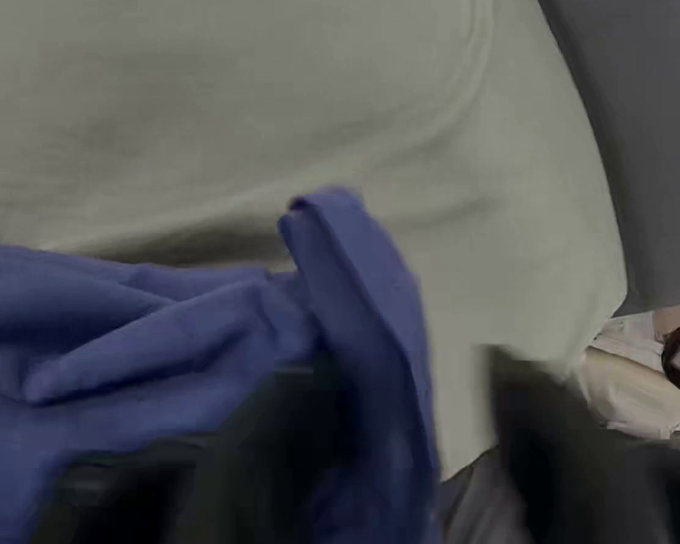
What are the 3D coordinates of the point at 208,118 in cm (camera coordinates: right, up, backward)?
(-6.8, 7.1, -15.5)

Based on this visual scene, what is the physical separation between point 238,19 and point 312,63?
0.183ft

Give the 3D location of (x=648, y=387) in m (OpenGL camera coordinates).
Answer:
(0.568, -0.269, -0.478)

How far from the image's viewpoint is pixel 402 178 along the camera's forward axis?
0.23 metres

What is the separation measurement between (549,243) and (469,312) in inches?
7.54

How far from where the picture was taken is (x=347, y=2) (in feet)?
0.71

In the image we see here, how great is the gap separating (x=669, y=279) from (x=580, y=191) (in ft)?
1.22

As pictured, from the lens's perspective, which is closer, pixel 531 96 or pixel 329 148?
pixel 329 148

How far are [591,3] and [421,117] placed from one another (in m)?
0.87

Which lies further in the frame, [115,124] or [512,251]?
[512,251]

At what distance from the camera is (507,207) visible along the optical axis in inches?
12.28

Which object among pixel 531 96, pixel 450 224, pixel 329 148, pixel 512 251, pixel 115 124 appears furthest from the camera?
pixel 531 96

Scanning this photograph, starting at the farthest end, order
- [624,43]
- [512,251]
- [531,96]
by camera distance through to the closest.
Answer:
1. [624,43]
2. [531,96]
3. [512,251]

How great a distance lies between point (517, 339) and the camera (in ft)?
0.96

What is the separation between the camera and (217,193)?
15.6cm

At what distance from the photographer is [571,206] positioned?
0.43 metres

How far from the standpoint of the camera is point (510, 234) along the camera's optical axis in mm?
310

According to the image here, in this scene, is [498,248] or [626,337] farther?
[626,337]

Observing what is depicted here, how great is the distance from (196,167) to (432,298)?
168mm

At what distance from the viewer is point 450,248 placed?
252mm

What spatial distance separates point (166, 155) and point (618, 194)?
0.87 metres

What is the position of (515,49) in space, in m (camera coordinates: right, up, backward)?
(0.273, 0.350, -0.425)

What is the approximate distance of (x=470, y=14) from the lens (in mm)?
345
